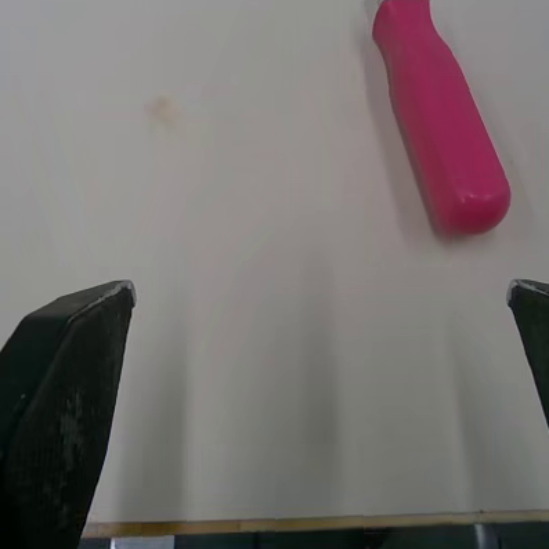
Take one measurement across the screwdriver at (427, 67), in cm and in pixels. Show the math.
Real span ≈ 2.2 cm
Opposite edges: (388, 81), (455, 59)
Span in the image = sqrt((455 - 388)^2 + (81 - 59)^2) = 71 px
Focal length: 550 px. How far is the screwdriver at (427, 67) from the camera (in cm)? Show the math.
Depth = focal length * real span / span in the image = 550 * 2.2 / 71 = 17.0 cm
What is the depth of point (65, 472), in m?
0.067
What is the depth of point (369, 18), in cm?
20.2
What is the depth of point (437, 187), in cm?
16.4
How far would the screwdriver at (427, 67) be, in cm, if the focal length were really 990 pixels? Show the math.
Depth = focal length * real span / span in the image = 990 * 2.2 / 71 = 30.7 cm
